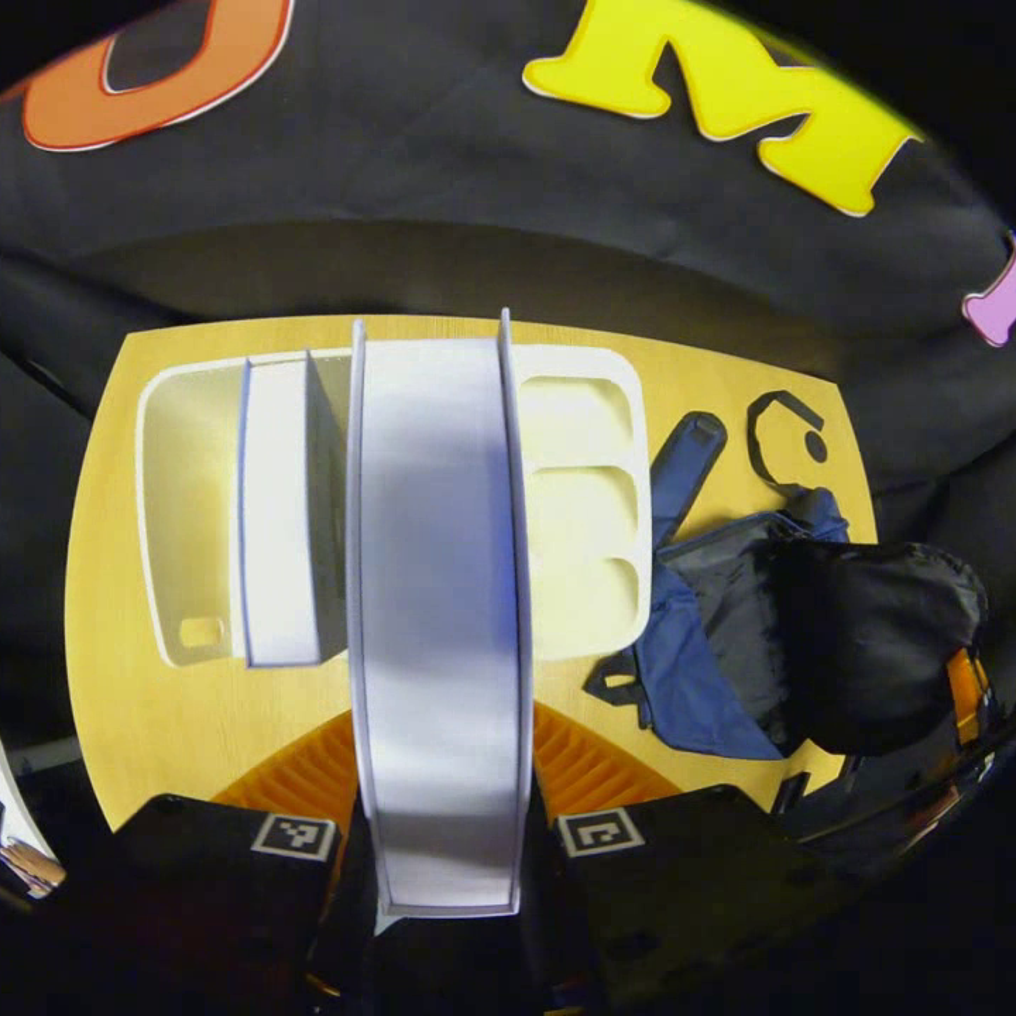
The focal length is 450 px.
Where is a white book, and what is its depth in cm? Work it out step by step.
Position in the image: (439, 607)
Opposite edges: (347, 620), (526, 617)
Size in the image = √((526 − 347)² + (620 − 617)²) = 179 px
Physical size ≈ 3.9 cm
Depth = focal length × physical size ÷ size in the image = 450 × 3.9 ÷ 179 = 9.8 cm
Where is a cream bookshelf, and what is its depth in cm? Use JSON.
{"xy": [587, 494], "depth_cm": 25.4}
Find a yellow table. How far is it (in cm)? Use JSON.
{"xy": [171, 720], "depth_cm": 31.7}
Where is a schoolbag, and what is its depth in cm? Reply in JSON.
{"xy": [792, 635], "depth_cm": 34.4}
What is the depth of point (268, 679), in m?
0.341
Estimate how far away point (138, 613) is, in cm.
34.2
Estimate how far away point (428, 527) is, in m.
0.098
